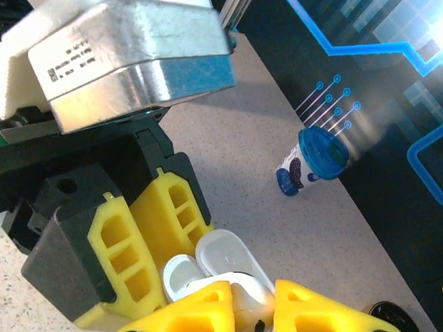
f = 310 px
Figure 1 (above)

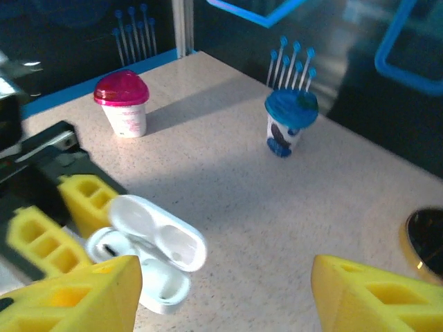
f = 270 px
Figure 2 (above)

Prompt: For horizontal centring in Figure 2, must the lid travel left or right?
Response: right

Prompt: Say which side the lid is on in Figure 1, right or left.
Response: right

